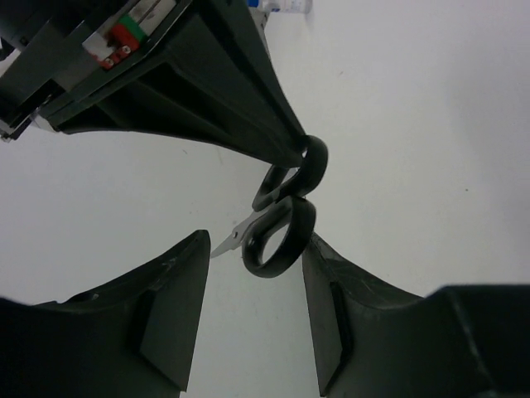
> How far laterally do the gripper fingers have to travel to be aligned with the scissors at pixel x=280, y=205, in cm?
1 cm to the right.
